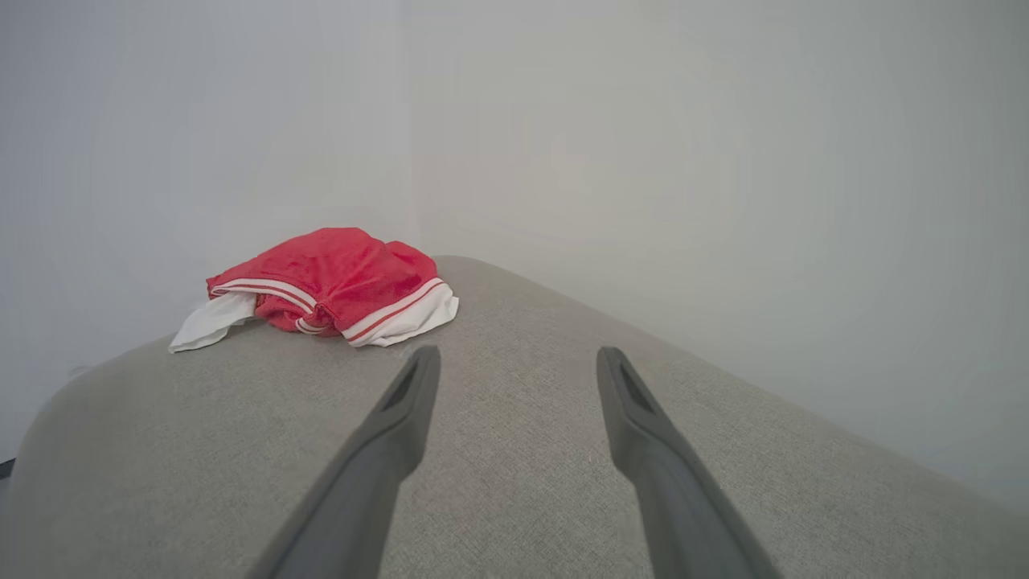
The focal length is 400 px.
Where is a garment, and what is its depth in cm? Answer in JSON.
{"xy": [338, 284], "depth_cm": 36.2}
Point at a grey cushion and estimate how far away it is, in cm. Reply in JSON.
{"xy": [180, 445], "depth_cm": 27.3}
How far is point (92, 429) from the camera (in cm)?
29.3
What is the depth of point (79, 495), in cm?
24.8
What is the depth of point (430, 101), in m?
0.767
